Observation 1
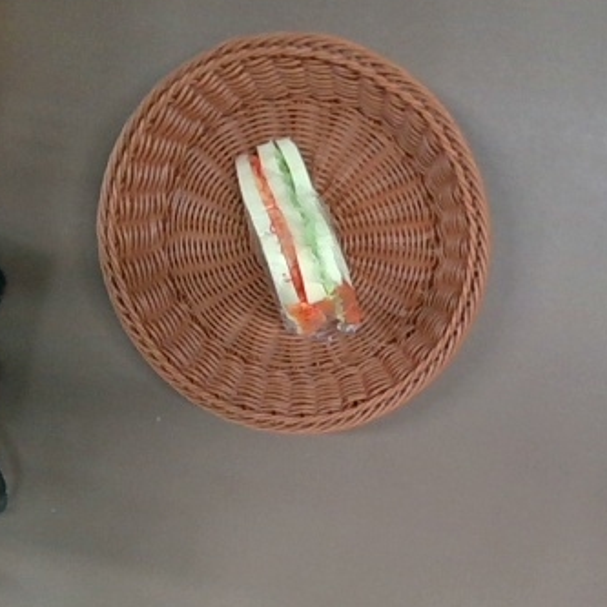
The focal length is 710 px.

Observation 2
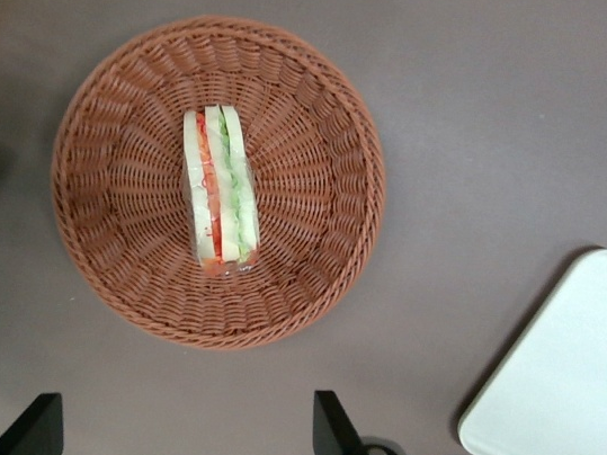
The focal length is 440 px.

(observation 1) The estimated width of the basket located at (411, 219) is 29.1 cm.
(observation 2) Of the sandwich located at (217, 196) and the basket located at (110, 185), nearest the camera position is the sandwich.
